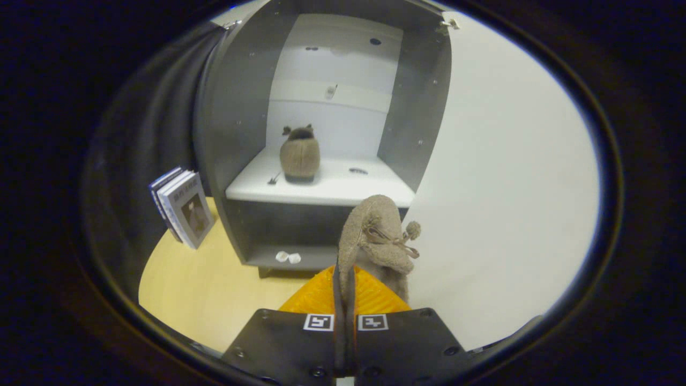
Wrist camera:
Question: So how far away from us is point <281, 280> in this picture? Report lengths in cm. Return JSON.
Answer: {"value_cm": 39.5}

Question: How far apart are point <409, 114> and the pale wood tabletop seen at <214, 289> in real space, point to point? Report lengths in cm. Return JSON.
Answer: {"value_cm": 70.0}

